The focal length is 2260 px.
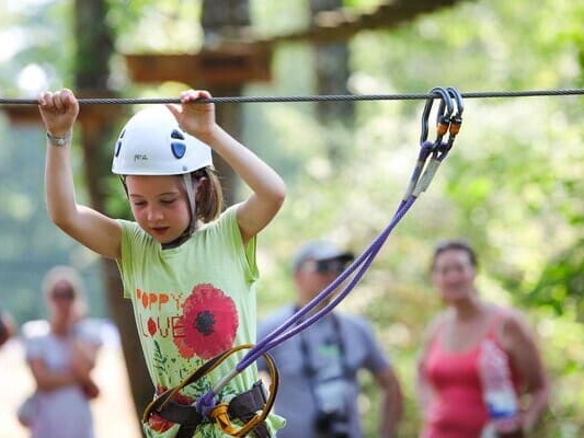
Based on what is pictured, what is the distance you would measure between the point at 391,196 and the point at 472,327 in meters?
11.2

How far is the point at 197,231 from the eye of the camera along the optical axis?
638 centimetres

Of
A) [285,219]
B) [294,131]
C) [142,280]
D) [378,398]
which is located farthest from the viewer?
[294,131]

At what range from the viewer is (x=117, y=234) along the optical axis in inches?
254

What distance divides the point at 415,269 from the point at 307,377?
10445 mm

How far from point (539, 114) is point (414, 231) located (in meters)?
1.99

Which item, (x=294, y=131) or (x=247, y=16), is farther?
(x=294, y=131)

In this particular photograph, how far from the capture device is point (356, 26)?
1575cm

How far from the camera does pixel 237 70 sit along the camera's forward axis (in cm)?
1587

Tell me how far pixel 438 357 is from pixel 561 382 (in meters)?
9.28

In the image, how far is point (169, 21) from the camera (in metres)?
25.0

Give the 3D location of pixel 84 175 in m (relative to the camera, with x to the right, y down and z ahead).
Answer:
(-1.68, -0.35, 18.31)

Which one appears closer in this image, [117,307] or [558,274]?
[558,274]

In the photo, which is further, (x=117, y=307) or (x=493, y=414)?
(x=117, y=307)

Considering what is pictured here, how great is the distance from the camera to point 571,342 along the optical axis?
18831 mm

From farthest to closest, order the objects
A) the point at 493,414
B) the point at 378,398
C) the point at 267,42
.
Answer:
1. the point at 378,398
2. the point at 267,42
3. the point at 493,414

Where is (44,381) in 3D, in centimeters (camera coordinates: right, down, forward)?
(-147, 97, 1346)

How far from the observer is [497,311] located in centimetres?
1081

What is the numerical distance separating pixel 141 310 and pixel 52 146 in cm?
54

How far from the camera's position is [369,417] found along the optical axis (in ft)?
66.8

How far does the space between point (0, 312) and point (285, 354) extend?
3.61 metres

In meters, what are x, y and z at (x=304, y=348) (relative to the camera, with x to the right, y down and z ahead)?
(0.06, 0.61, 10.63)

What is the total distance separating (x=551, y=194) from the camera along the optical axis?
15.9 m
